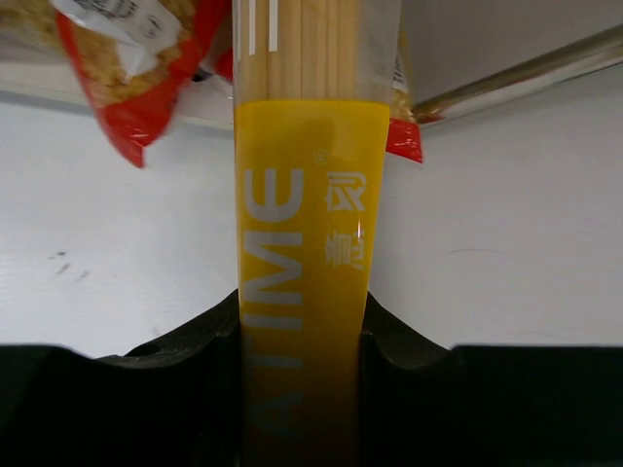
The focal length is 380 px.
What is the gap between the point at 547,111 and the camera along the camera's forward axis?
0.290 m

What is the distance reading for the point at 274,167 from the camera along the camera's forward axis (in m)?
0.080

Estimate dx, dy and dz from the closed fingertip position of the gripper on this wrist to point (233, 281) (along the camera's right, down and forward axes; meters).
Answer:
(-0.075, 0.028, 0.204)

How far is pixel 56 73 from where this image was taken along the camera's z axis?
265 mm

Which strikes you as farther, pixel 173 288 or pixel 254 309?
pixel 173 288

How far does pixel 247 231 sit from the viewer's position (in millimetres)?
85

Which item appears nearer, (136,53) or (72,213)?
(136,53)

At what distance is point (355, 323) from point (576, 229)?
0.267m

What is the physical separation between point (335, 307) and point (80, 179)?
280 millimetres

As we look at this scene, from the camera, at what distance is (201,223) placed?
1.110 feet

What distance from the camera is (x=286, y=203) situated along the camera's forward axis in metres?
0.081

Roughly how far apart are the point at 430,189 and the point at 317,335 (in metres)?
0.339

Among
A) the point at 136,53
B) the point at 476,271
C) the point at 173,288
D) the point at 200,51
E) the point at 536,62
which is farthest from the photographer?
the point at 476,271

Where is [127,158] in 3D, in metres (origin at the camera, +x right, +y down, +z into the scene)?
(-0.100, -0.038, 0.196)

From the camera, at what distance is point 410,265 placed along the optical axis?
42.7cm

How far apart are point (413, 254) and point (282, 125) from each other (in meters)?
0.363

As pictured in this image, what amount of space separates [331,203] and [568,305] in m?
0.291

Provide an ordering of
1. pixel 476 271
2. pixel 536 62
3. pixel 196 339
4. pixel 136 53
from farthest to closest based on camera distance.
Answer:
pixel 476 271, pixel 536 62, pixel 136 53, pixel 196 339

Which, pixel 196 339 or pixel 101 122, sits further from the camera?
pixel 101 122

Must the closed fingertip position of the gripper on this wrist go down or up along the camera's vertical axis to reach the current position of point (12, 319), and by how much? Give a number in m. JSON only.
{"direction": "down", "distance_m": 0.043}

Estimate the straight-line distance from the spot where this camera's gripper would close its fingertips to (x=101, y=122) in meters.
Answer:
0.130

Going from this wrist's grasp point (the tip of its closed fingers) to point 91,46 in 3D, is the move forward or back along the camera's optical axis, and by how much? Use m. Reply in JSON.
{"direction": "forward", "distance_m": 0.026}

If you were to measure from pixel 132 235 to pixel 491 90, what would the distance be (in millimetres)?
294

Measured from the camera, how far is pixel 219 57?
252 mm

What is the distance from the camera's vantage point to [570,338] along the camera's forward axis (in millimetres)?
293

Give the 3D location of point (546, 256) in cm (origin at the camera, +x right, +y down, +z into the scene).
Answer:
(18.1, 2.0, 30.3)

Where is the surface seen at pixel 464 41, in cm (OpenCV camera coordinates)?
(12.1, -15.8, 31.6)
